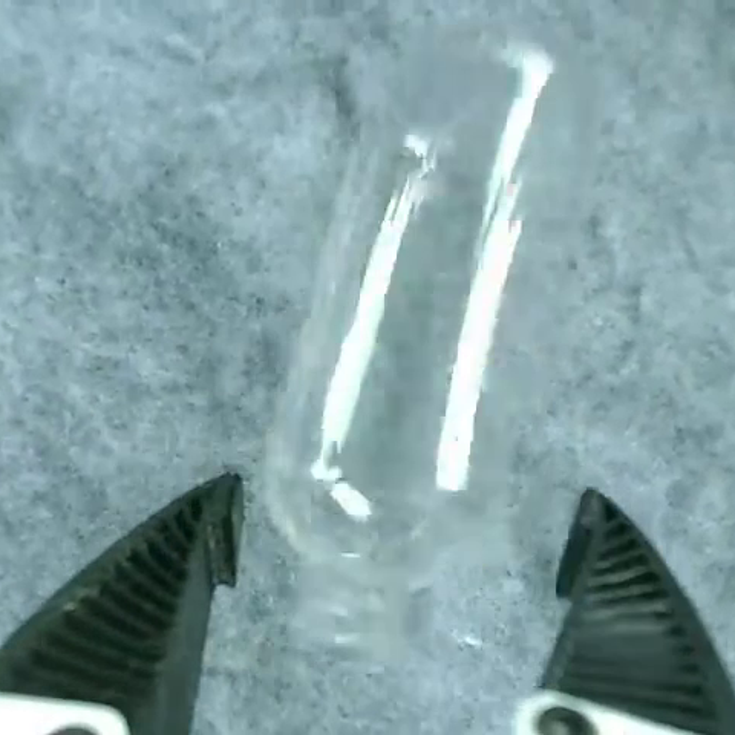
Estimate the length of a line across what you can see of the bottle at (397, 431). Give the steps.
Real span ≈ 14.1 cm
Edge pixels: (355, 647), (476, 33)
Apparent span = √((476 - 355)² + (647 - 33)²) = 626 px
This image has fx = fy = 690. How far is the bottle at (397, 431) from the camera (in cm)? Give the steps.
Distance = focal length × real span / apparent span = 690 × 14.1 / 626 = 15.5 cm
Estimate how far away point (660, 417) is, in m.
0.159
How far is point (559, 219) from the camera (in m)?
0.160
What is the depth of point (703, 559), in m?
0.157
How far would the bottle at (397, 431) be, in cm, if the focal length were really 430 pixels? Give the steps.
Distance = focal length × real span / apparent span = 430 × 14.1 / 626 = 9.7 cm
